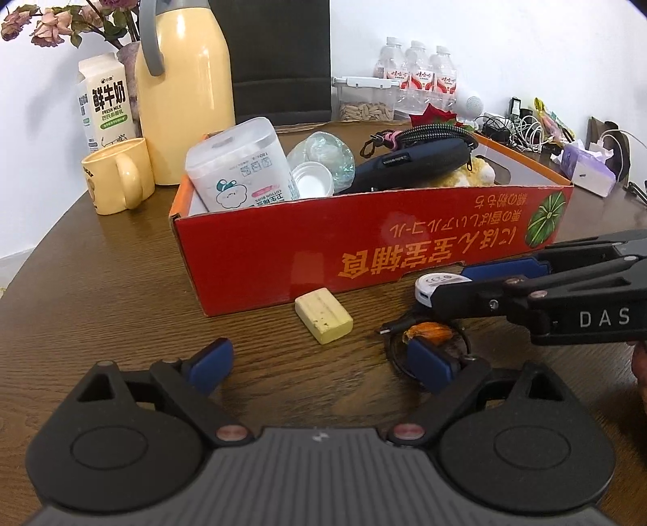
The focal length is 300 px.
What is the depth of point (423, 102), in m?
0.566
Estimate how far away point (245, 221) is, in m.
0.146
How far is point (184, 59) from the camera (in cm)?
27.8
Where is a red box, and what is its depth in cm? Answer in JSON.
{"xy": [364, 242], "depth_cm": 17.5}
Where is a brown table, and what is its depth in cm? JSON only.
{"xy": [101, 283], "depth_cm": 21.1}
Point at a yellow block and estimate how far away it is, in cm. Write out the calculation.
Position in the image: (323, 316)
Endpoints: (307, 293), (340, 338)
Apparent size = √((340 - 307)² + (338 - 293)²) = 56 px
Actual size ≈ 3.3 cm
Distance from the camera = focal length × actual size / apparent size = 300 × 3.3 / 56 = 17.7 cm
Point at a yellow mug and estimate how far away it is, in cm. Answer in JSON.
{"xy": [117, 175], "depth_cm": 29.1}
